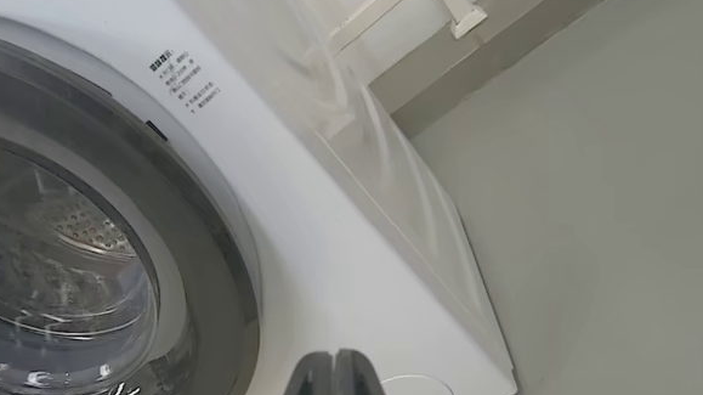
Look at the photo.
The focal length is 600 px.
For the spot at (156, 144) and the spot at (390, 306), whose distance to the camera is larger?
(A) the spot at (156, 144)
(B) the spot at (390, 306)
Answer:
B
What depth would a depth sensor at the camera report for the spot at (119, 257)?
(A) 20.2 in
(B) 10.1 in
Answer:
A
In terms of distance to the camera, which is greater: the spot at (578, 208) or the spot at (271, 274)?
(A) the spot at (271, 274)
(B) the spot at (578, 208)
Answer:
B
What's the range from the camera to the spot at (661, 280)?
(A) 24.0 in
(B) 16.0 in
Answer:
A
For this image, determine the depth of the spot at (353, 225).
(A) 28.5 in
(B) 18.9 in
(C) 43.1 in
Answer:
B
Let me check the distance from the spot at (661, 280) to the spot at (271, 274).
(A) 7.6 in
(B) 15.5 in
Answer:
B
